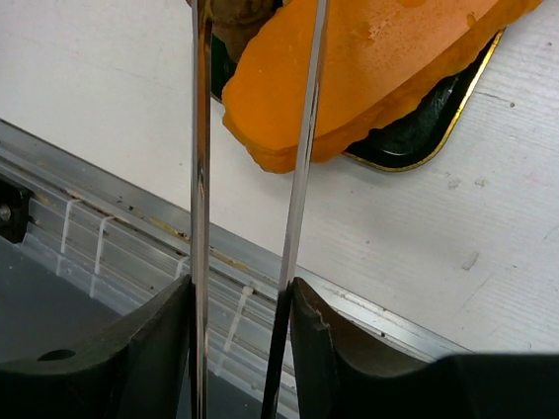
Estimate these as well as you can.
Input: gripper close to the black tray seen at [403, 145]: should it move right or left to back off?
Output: left
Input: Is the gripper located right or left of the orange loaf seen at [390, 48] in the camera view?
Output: left
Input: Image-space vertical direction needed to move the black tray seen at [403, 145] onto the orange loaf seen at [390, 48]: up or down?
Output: up
